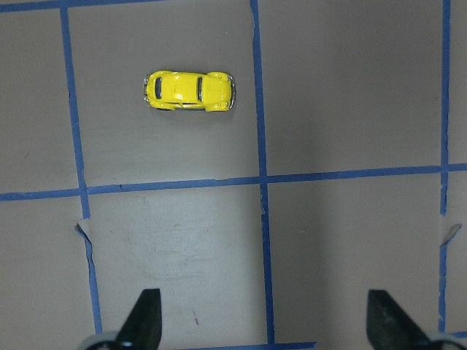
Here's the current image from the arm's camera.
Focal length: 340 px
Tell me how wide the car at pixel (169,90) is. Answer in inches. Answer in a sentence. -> The car at pixel (169,90) measures 1.7 inches across.
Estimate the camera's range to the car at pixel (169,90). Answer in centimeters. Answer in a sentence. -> The z-distance from the camera to the car at pixel (169,90) is 41.3 centimeters.
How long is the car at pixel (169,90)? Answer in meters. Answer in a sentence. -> Lengthwise, the car at pixel (169,90) comes in at around 0.115 meters.
